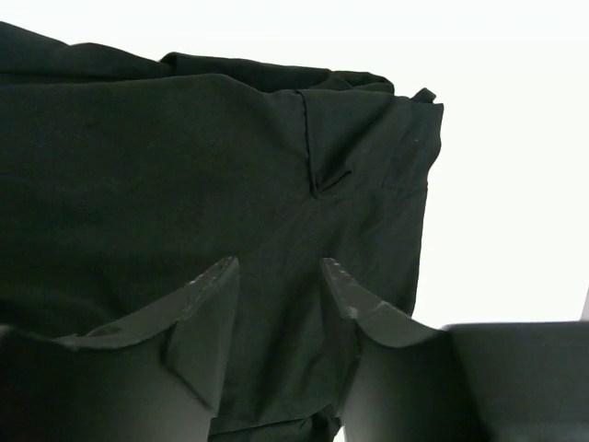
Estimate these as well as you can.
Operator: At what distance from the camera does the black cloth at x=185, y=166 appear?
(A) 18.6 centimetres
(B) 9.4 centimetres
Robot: A
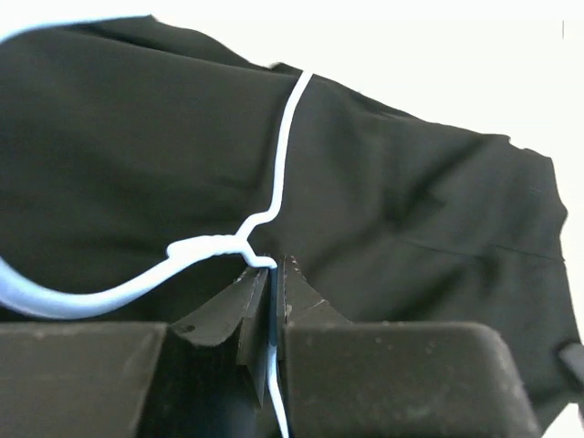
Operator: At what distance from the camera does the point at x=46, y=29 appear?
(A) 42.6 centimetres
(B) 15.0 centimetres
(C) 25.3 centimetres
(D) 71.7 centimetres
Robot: B
